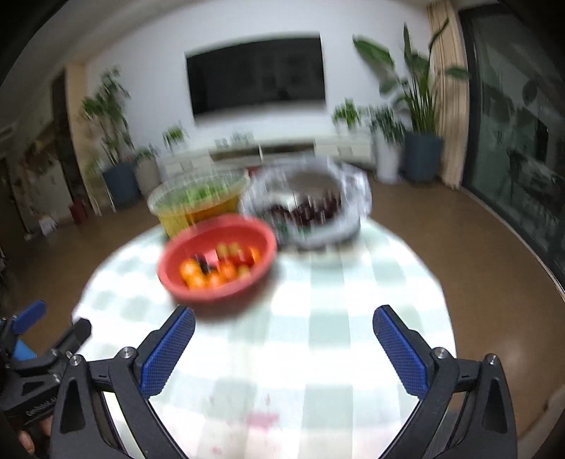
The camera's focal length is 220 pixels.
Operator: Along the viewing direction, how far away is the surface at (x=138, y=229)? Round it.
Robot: 5 ft
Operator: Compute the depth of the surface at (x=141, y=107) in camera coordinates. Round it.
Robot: 5 ft
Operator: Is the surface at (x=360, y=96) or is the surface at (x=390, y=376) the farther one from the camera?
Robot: the surface at (x=360, y=96)
